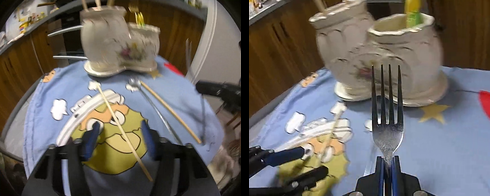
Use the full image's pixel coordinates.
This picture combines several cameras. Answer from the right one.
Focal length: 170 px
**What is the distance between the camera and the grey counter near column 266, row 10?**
About 98.8 cm.

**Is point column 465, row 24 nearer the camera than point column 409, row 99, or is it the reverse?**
Looks like point column 409, row 99.

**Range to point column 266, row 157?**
I'd estimate 18.6 cm.

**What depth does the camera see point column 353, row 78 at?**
I'd estimate 24.3 cm.

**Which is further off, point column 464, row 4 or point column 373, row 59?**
It's point column 464, row 4.

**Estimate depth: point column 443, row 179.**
Its depth is about 15.3 cm.

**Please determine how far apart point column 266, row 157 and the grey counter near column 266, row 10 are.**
It's about 124.6 cm.

